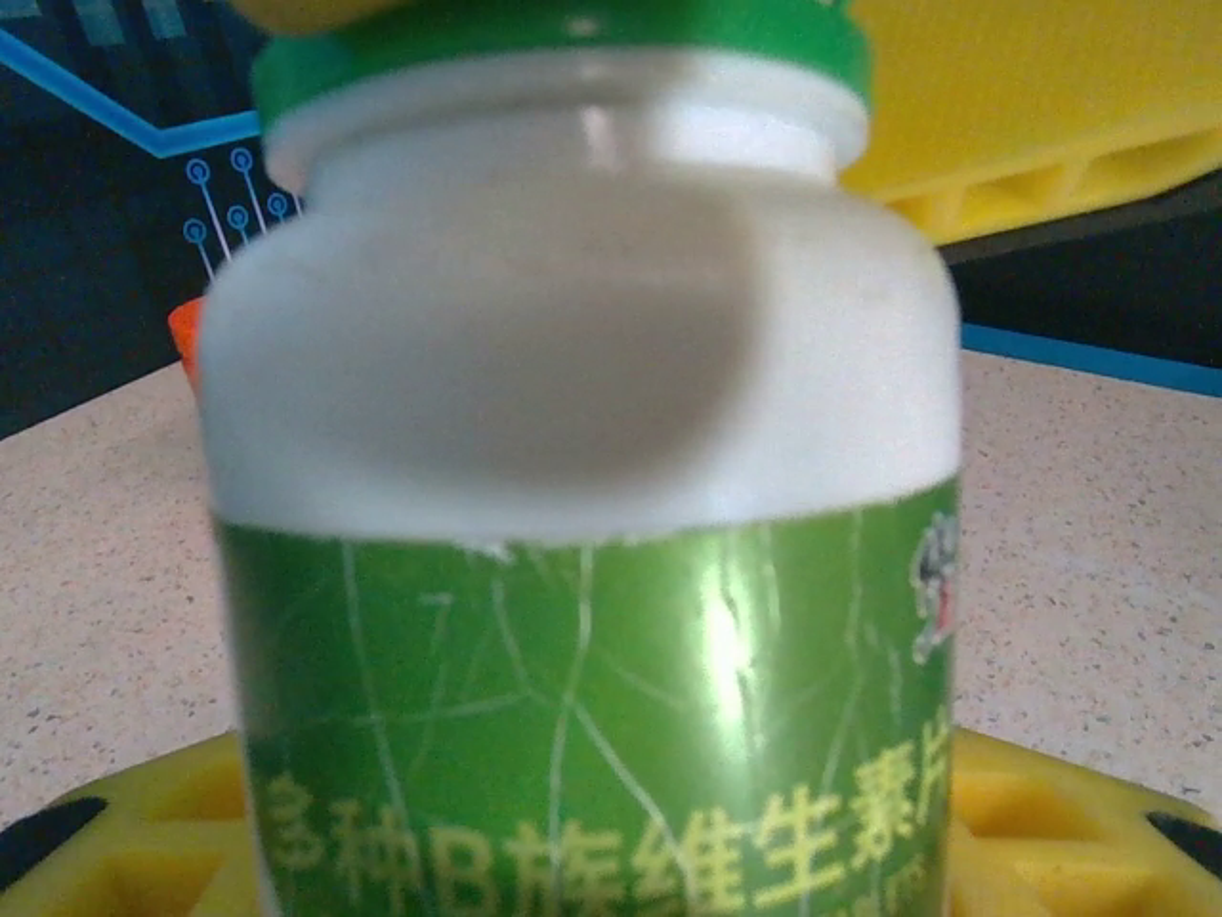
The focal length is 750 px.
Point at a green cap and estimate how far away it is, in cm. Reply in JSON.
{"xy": [808, 33], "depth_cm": 5.0}
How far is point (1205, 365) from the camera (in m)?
0.49
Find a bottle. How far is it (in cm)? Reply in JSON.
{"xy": [583, 392], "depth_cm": 4.5}
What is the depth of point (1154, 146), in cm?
6.4
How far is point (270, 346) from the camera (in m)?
0.05
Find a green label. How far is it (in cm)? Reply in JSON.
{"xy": [697, 721], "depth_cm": 4.5}
